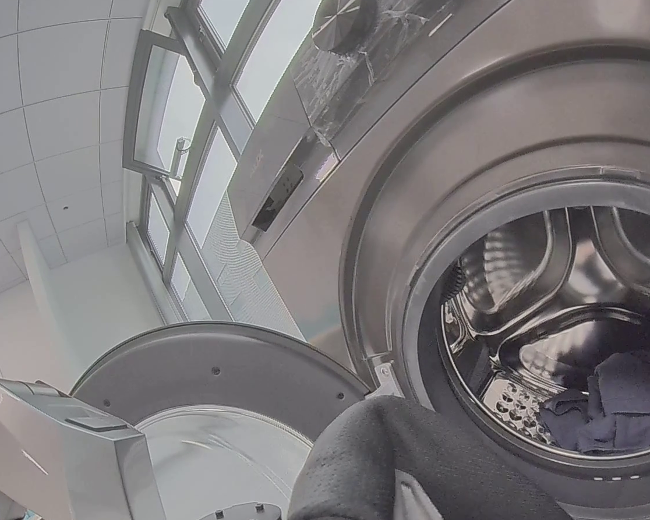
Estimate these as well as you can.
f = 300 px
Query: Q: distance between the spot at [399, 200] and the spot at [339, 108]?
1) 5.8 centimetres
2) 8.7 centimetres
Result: 2
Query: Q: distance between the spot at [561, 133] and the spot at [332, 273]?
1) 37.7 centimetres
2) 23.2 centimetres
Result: 2
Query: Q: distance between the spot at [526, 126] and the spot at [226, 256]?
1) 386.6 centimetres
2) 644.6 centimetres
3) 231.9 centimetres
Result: 3
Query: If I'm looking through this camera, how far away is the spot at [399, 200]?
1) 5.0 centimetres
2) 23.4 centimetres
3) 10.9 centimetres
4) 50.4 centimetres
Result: 2
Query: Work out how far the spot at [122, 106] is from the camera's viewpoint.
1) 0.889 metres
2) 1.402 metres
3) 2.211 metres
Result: 3
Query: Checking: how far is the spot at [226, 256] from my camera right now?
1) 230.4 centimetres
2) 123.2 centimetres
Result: 1
